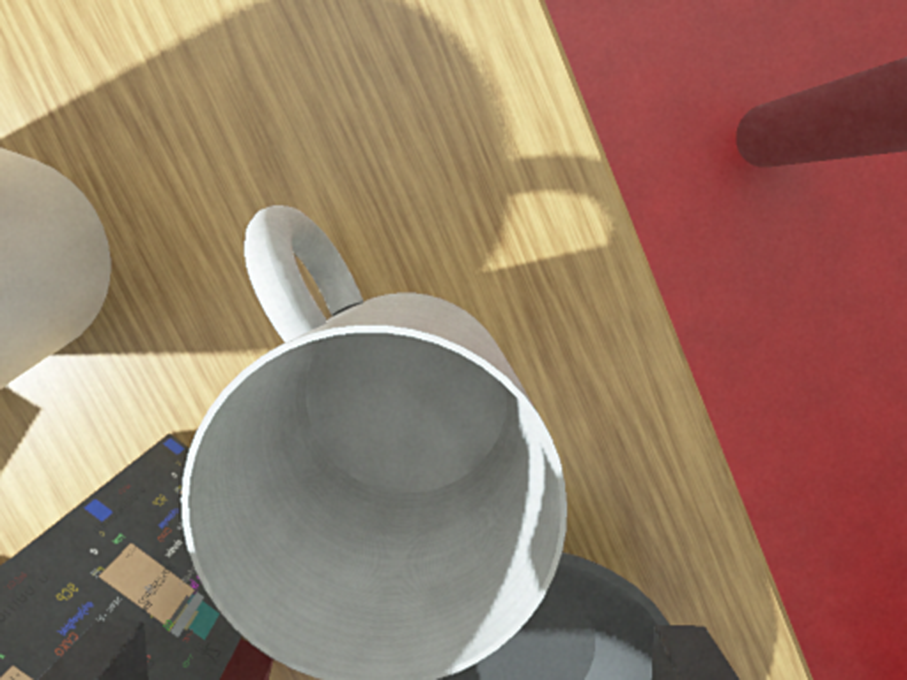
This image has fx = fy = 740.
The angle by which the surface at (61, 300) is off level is 82°.
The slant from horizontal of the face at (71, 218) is 82°.
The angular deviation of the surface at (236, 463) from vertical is 3°.
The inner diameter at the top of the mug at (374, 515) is 7.5 cm.
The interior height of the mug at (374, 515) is 9.1 cm.
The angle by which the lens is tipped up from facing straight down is 11°.
